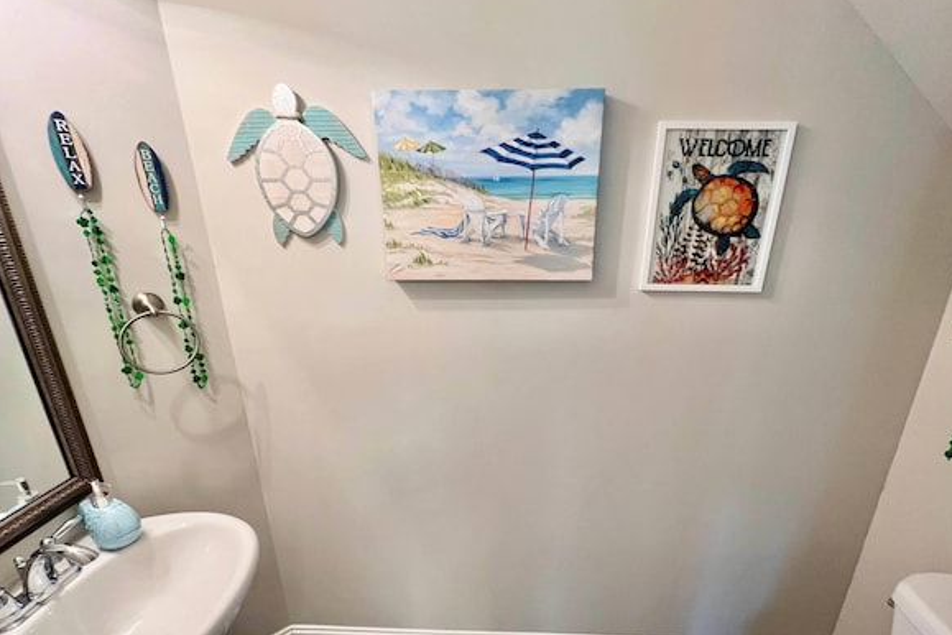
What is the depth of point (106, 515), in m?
0.962
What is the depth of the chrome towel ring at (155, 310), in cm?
105.3
